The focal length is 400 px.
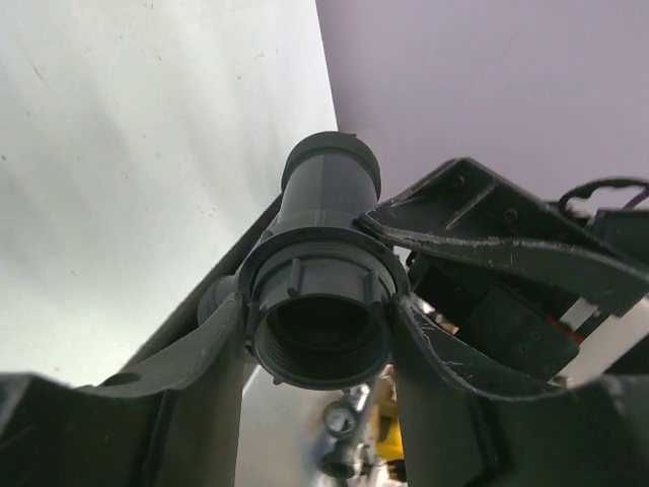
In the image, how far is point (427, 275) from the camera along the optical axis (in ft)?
0.794

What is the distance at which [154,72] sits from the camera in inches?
13.70

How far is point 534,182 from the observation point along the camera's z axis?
751mm

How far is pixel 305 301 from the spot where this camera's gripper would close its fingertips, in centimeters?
1.4

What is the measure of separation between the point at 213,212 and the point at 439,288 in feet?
0.921

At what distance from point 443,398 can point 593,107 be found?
758 millimetres

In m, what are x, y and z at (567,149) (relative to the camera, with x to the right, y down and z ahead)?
(0.427, -0.173, 0.700)

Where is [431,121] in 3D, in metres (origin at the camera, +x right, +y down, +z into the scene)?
(0.196, -0.238, 0.749)

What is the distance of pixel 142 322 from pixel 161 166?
14.2 centimetres

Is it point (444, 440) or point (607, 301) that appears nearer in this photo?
point (444, 440)

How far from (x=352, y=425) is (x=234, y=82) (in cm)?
63.5

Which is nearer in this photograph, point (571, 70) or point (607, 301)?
point (607, 301)

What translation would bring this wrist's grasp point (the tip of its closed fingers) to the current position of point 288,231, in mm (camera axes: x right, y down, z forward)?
(-12, -23, -6)

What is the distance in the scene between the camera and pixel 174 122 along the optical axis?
374 millimetres

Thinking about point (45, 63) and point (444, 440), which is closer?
point (444, 440)

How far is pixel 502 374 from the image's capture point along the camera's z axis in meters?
0.072

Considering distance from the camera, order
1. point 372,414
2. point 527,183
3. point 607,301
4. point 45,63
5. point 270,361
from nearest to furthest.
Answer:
point 270,361 → point 607,301 → point 45,63 → point 527,183 → point 372,414

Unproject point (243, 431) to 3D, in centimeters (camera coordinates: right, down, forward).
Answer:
(-2.3, 4.9, 10.5)

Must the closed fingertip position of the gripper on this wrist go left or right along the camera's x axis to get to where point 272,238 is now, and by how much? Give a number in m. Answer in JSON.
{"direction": "left", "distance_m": 0.018}

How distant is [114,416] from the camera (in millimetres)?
48

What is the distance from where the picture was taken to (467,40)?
0.652 metres

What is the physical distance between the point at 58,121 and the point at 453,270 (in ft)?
0.930

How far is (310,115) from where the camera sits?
2.113 ft

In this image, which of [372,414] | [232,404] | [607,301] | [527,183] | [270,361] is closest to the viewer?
[232,404]

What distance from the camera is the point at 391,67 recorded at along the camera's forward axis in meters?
0.715

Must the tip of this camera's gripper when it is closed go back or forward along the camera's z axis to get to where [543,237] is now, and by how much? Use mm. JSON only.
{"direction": "forward", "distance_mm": 34}

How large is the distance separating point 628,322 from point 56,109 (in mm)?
370
